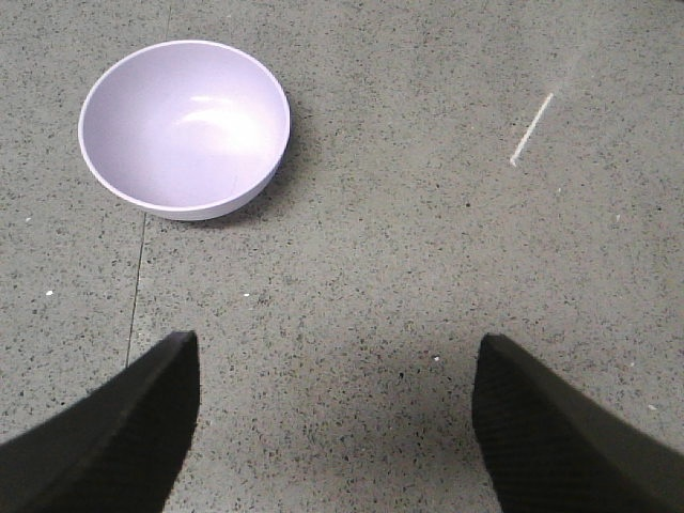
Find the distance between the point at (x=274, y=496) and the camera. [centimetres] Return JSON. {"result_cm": 31.2}
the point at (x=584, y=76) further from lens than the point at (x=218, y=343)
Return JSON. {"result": true}
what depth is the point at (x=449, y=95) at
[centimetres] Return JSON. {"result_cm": 44.3}
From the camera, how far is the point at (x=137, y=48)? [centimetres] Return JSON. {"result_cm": 43.8}
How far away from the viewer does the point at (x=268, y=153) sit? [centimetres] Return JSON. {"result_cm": 37.5}
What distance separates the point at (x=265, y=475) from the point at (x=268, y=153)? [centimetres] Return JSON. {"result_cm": 20.9}
